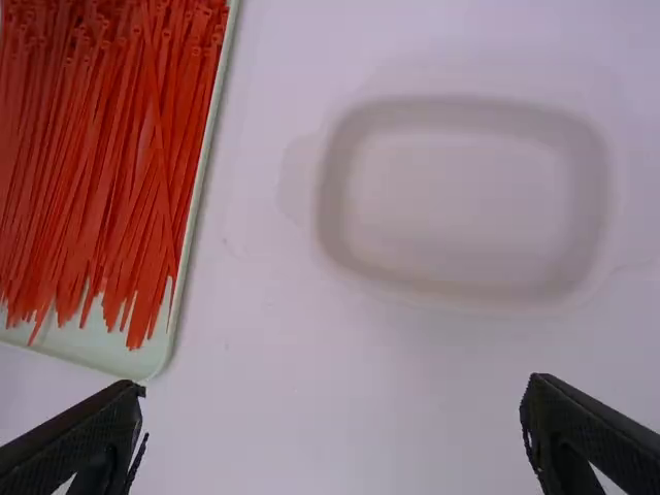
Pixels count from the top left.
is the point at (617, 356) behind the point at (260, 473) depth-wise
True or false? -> False
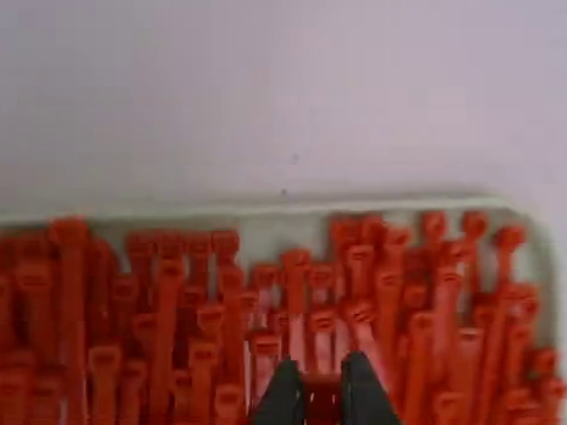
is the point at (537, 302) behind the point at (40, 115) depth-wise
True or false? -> True
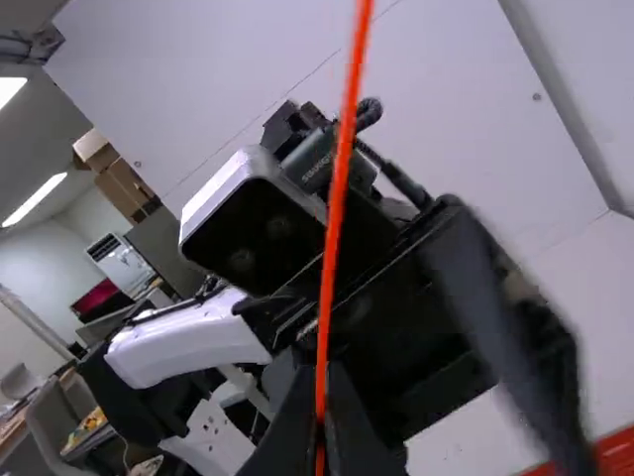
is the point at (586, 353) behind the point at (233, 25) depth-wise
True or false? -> False
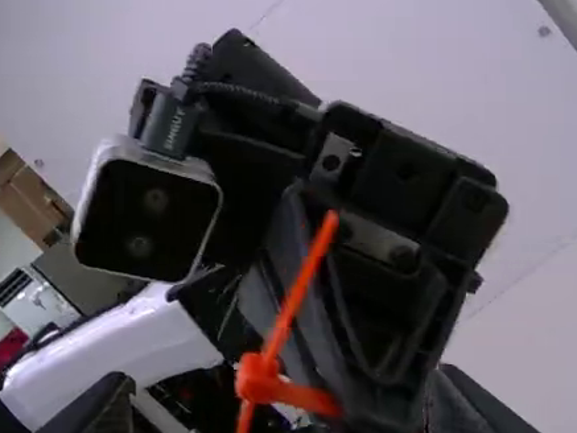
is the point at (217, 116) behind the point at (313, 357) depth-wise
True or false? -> True
